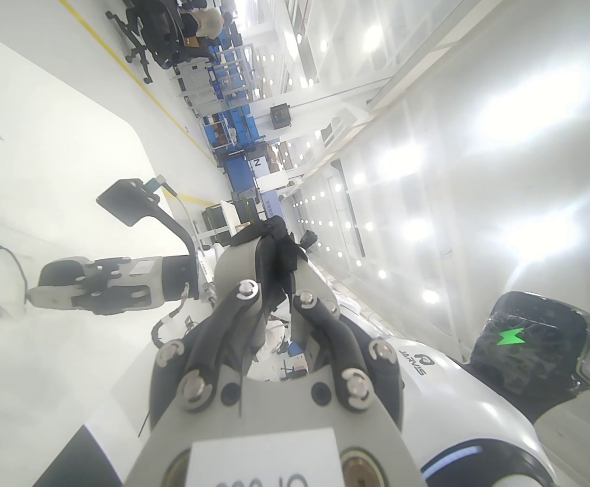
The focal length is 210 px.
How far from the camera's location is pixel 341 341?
0.248ft

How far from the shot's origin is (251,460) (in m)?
0.05

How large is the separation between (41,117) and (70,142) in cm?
5.2

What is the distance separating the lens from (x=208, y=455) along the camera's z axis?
0.05m

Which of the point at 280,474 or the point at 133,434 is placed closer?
the point at 280,474

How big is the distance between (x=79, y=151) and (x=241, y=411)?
2.038 feet

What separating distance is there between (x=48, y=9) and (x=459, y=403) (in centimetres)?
294.3

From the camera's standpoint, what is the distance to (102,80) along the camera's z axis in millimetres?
1732

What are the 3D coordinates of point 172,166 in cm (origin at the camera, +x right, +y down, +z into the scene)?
(-161.2, -99.4, 263.6)

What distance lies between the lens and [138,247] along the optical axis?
50.7 centimetres

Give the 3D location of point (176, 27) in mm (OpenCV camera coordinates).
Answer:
(-1563, -2823, 2656)

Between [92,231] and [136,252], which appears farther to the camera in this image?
[136,252]

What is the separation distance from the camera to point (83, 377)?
288mm

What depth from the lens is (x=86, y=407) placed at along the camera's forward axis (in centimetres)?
27.8

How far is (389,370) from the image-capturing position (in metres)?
0.07

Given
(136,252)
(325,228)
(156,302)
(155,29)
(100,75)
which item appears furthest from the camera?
(325,228)

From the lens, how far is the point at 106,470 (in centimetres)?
54.3

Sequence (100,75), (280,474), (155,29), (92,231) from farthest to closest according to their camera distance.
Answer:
(155,29), (100,75), (92,231), (280,474)

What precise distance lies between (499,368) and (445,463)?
0.831 feet

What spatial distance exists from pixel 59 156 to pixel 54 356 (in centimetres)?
35.2

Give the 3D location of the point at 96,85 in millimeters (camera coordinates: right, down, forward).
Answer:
(-1649, -1304, 1635)

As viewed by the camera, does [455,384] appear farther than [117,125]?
No

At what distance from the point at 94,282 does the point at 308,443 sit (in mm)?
260
